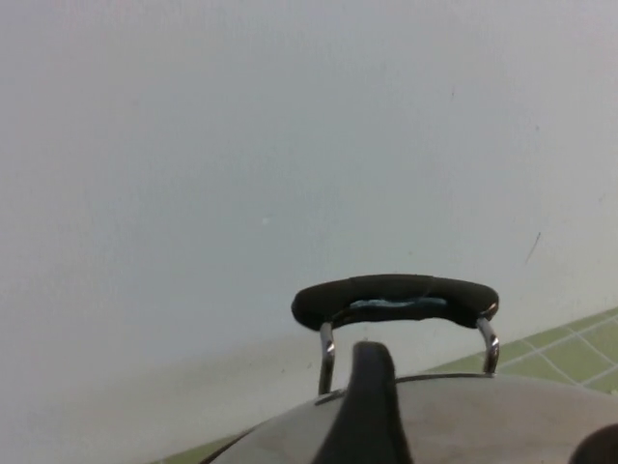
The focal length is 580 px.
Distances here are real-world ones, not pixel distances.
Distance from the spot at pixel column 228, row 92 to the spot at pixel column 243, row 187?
Approximately 5.2 cm.
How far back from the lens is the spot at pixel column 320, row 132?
32.3 cm, roughly.
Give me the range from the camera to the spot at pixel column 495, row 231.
Close to 43.6 cm.
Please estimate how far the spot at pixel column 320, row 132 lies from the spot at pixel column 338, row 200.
~4.7 cm
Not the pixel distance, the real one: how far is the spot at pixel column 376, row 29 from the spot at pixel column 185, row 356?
Just about 21.5 cm.
